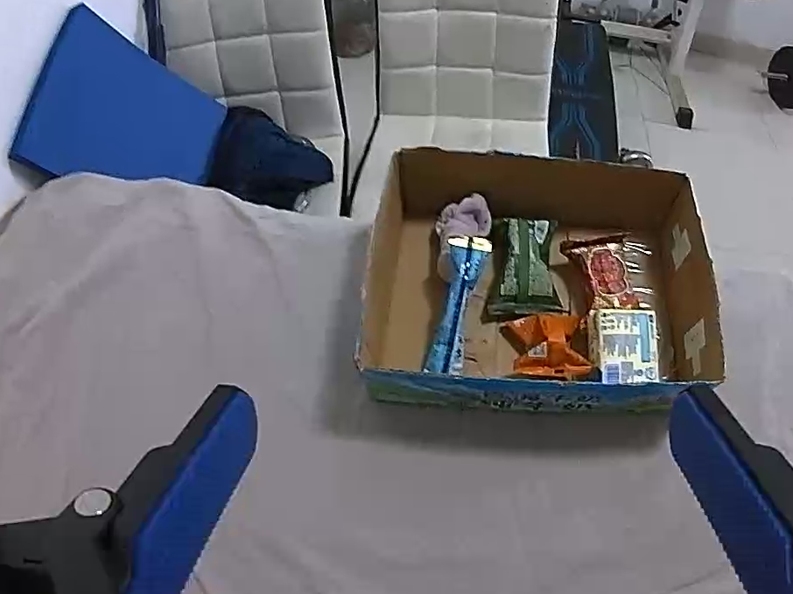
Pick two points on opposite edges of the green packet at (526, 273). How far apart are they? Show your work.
Physical size ≈ 10.3 cm
Edge pixels: (526, 219), (526, 314)
Apparent size = 314 − 219 = 95 px
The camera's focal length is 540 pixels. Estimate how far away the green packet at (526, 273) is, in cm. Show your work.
Distance from the camera = focal length × physical size ÷ apparent size = 540 × 10.3 ÷ 95 = 58.5 cm
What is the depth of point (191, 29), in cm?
93.3
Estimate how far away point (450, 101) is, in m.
1.177
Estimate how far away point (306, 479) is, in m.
0.451
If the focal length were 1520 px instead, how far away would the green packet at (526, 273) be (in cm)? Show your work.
Distance from the camera = focal length × physical size ÷ apparent size = 1520 × 10.3 ÷ 95 = 164.8 cm
